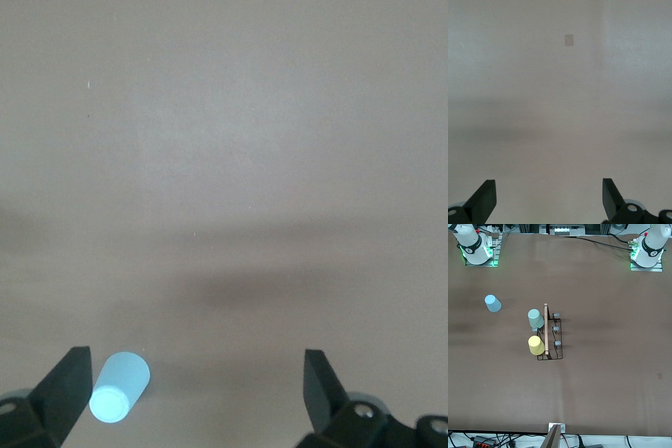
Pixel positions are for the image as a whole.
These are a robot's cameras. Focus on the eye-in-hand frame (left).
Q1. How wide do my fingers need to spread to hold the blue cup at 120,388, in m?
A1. 0.066

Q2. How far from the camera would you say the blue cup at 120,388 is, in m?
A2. 0.497

